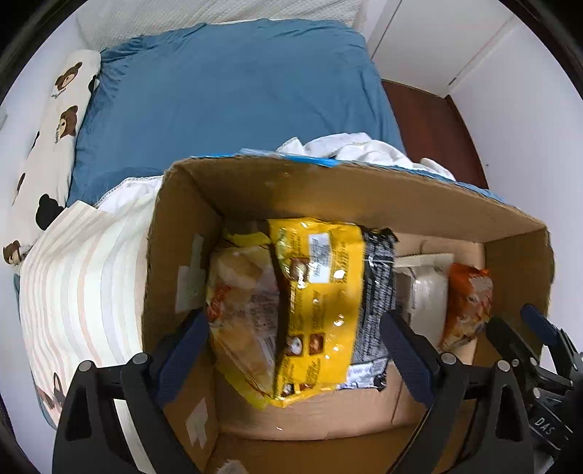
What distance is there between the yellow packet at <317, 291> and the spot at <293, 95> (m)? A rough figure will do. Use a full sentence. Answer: The distance separating the yellow packet at <317, 291> and the spot at <293, 95> is roughly 0.68m.
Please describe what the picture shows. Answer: The picture shows an open cardboard box containing several packets, with black gripper fingers in the foreground and a bed with blue bedding behind the box.
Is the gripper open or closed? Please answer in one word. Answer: Open
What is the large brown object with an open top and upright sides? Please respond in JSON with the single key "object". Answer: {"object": "cardboard box"}
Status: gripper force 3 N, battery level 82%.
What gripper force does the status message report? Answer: 3 N
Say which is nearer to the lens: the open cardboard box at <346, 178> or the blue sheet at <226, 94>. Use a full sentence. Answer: Between the open cardboard box at <346, 178> and the blue sheet at <226, 94>, the one that comes first in depth is the open cardboard box.
